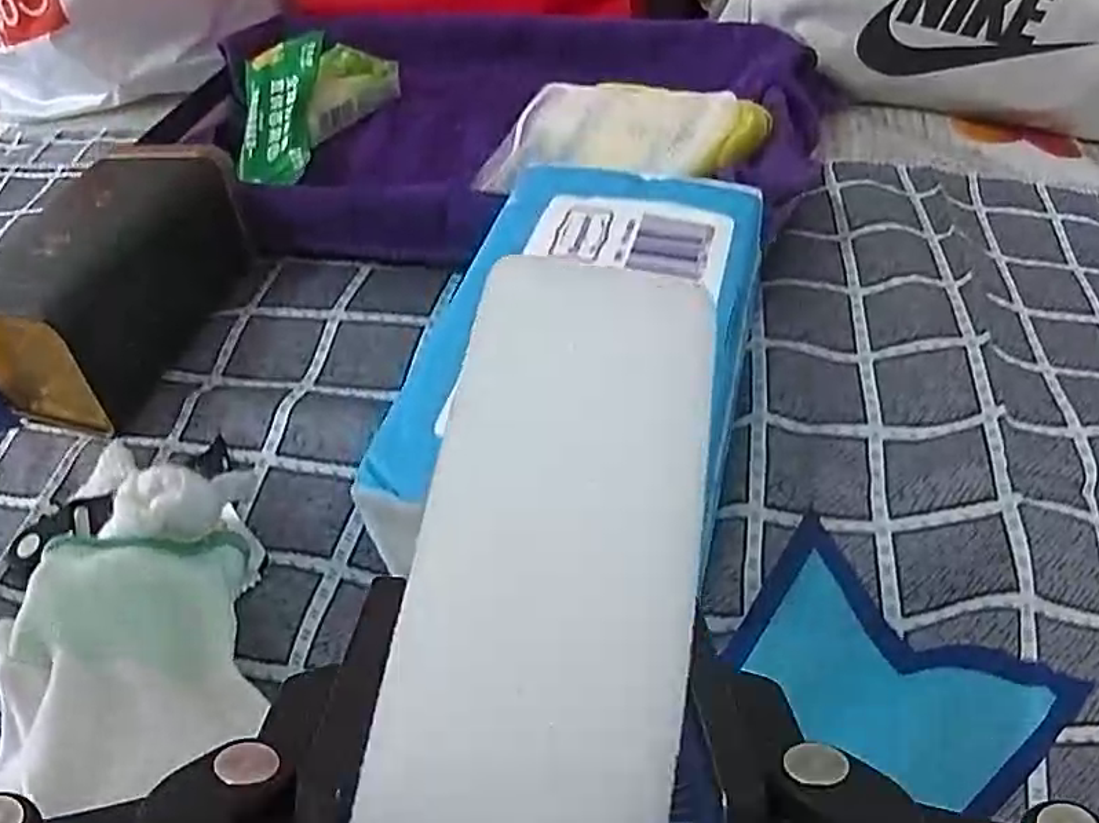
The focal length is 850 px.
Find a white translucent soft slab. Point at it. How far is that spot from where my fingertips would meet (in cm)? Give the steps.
Where the fingertips would meet: pixel (538, 621), depth: about 12.9 cm
White translucent soft slab: pixel (543, 622), depth: about 8.3 cm
Forward = object depth - fingertip depth = 8.3 - 12.9 = -4.6 cm
Right of the fingertips: about 0.0 cm
Down from the fingertips: about -1.3 cm
Total distance = sqrt(forward^2 + right^2 + down^2) = sqrt((-4.6)^2 + 0.0^2 + (-1.3)^2) = 4.8 cm
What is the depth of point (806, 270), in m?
0.343
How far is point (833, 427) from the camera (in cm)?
28.2
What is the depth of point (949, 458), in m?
0.260
